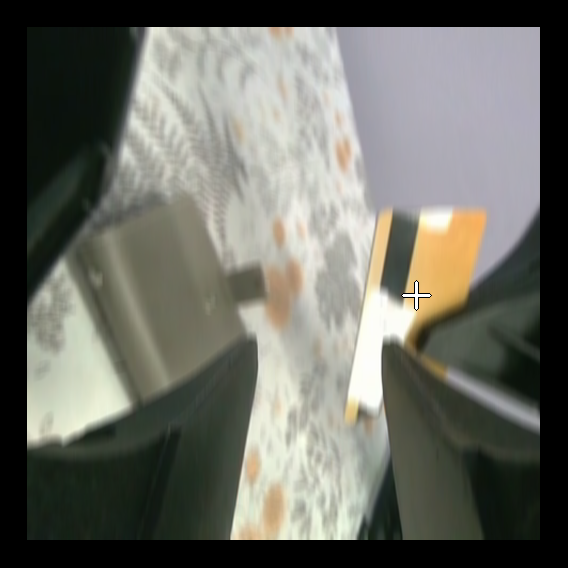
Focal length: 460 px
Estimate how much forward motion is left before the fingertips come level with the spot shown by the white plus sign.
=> Roughly 2.8 centimetres.
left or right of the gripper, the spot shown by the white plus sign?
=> right
